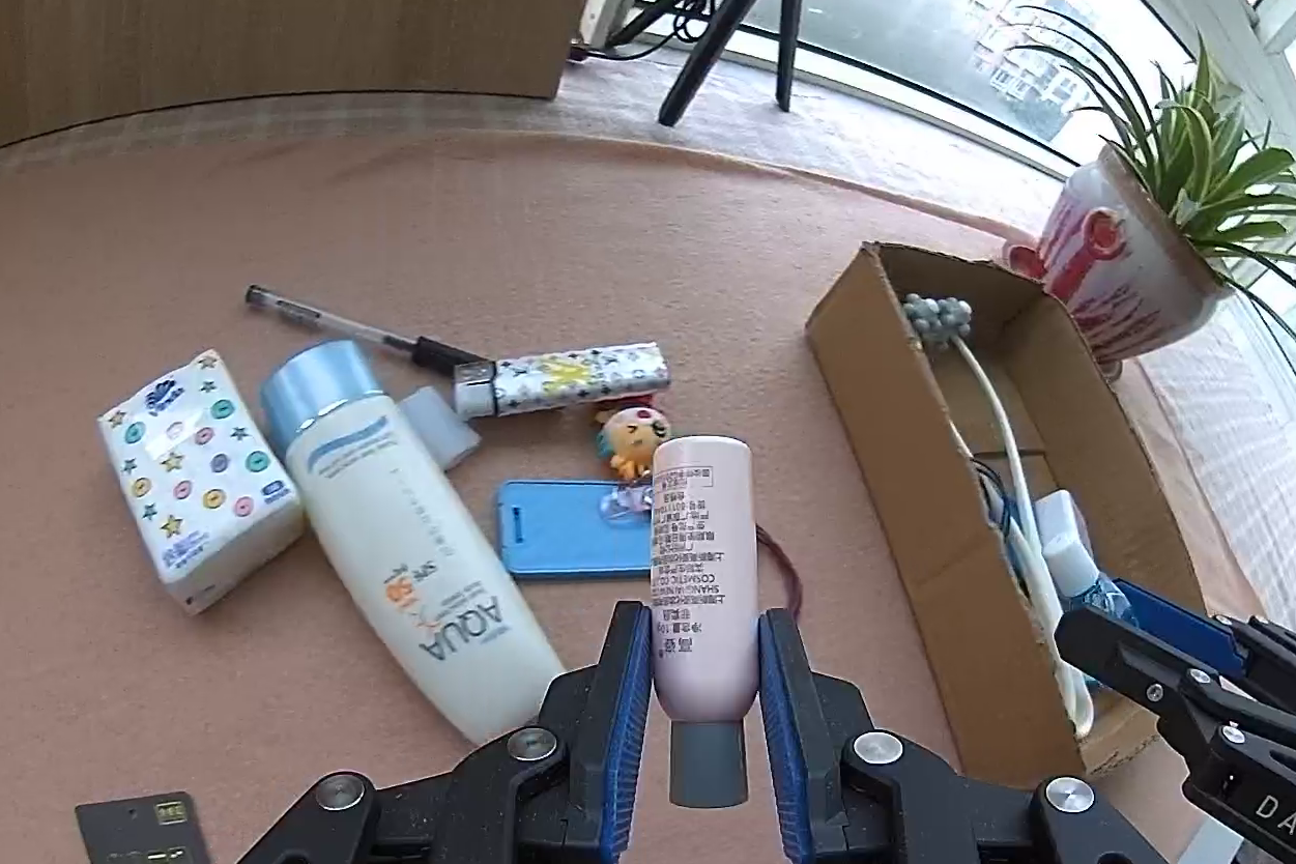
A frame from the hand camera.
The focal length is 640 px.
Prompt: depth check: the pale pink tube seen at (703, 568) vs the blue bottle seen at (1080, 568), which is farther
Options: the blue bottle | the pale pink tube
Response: the blue bottle

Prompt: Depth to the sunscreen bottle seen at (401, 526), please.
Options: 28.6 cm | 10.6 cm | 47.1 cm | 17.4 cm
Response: 17.4 cm

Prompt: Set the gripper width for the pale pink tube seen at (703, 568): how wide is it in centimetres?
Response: 1.8 cm

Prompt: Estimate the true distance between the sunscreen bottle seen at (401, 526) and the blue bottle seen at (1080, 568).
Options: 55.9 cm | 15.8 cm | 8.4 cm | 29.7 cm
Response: 29.7 cm

